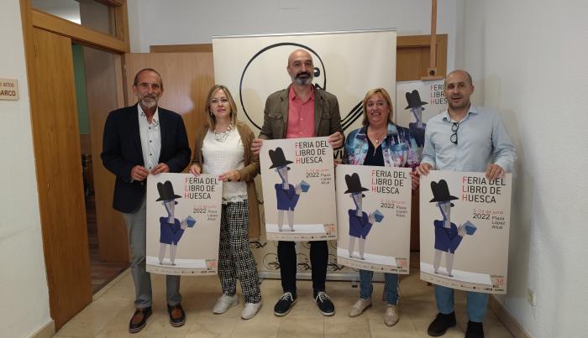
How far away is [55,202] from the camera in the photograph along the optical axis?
254 centimetres

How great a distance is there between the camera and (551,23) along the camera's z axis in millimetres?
1979

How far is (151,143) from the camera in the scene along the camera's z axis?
251 cm

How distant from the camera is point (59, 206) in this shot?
2572 mm

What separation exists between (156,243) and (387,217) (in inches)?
56.2

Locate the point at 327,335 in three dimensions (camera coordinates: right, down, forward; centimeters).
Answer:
(20, 102, 245)

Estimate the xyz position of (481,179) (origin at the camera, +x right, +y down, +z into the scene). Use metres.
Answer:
(0.99, 0.05, 2.11)

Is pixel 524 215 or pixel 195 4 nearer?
pixel 524 215

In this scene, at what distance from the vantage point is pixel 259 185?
10.8 feet

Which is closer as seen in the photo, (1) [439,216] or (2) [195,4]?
(1) [439,216]

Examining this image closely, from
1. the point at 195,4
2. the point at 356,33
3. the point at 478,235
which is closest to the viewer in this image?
the point at 478,235

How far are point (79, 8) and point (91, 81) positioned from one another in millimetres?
614

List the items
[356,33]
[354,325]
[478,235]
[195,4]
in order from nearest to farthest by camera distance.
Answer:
[478,235]
[354,325]
[356,33]
[195,4]

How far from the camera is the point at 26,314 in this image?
231 centimetres

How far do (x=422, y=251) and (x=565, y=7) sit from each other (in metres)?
1.41

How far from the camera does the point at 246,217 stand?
260 centimetres

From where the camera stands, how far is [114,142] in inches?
97.8

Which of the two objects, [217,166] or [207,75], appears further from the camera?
[207,75]

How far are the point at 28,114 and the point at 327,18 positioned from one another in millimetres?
2522

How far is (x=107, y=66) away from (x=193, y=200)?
1.83 m

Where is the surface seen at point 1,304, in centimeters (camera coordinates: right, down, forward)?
(-156, 72, 213)

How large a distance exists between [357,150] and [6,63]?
2018 mm

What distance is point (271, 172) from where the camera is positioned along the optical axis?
2.51 metres
